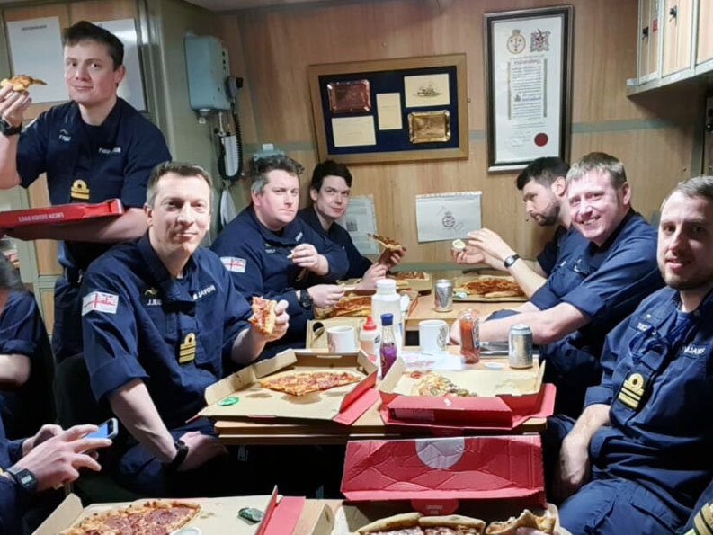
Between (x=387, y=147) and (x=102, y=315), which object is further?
(x=387, y=147)

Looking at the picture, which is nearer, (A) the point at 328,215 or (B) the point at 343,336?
(B) the point at 343,336

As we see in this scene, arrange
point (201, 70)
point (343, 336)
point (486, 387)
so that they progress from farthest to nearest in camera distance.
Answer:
point (201, 70) > point (343, 336) > point (486, 387)

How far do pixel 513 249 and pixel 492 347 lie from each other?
5.91 ft

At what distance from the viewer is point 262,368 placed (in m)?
2.28

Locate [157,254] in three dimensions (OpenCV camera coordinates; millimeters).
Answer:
(-701, -48, 2324)

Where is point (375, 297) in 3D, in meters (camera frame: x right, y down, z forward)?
(0.08, 0.12, 2.63)

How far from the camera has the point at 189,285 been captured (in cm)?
241

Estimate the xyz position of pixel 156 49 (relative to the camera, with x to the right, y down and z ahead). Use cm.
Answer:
(-102, -112, 338)

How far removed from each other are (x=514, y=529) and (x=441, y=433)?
40 cm

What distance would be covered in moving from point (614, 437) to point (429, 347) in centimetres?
73

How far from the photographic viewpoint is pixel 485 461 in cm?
160

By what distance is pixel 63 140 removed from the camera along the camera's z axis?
288cm

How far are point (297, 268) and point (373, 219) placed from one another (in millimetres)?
983

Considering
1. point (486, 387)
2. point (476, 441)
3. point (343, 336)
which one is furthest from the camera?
point (343, 336)

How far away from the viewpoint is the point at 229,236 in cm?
339

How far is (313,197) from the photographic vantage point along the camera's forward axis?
4038 millimetres

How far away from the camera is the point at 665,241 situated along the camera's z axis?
1.99 meters

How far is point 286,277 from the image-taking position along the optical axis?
346cm

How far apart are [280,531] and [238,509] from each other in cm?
17

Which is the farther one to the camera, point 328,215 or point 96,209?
point 328,215

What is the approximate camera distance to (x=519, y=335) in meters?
2.20

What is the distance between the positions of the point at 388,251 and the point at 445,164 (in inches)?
29.8
